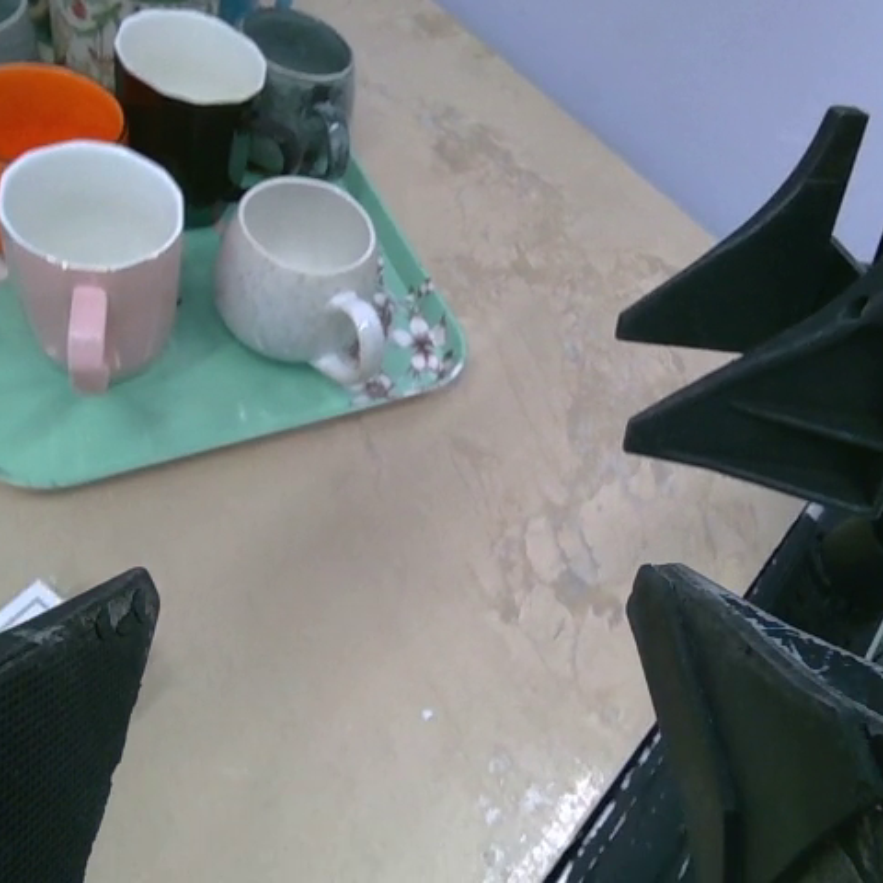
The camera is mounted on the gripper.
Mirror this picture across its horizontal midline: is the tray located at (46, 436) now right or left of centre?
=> Left.
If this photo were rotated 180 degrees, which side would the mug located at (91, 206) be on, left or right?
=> Right.
